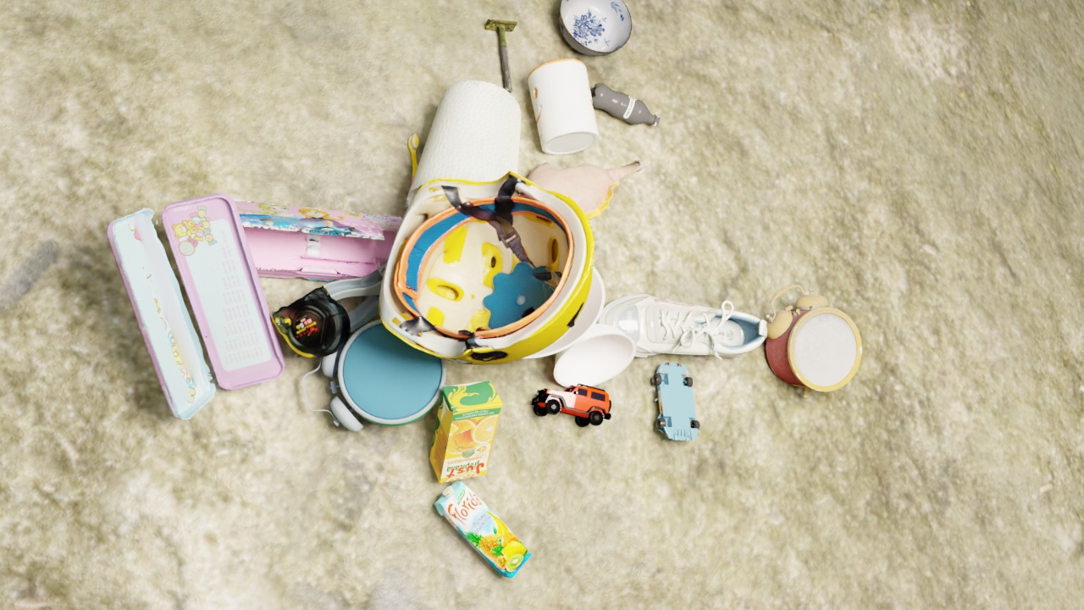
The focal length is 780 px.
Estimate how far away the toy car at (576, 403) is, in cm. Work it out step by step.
Opposite edges: (531, 405), (611, 405)
Real span: about 10.1 cm
Apparent span = 611 - 531 = 80 px
Depth = focal length * real span / apparent span = 780 * 10.1 / 80 = 98.5 cm
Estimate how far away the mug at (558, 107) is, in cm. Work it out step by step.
Opposite edges: (554, 60), (572, 153)
Real span: about 13.0 cm
Apparent span = sqrt((572 - 554)^2 + (153 - 60)^2) = 95 px
Depth = focal length * real span / apparent span = 780 * 13.0 / 95 = 106.7 cm
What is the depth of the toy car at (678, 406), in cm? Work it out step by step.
Opposite edges: (671, 362), (677, 440)
Real span: about 10.7 cm
Apparent span = sqrt((677 - 671)^2 + (440 - 362)^2) = 78 px
Depth = focal length * real span / apparent span = 780 * 10.7 / 78 = 107.0 cm
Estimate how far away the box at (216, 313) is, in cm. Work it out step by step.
Opposite edges: (135, 211), (201, 409)
Real span: about 21.6 cm
Apparent span = sqrt((201 - 135)^2 + (409 - 211)^2) = 209 px
Depth = focal length * real span / apparent span = 780 * 21.6 / 209 = 80.6 cm
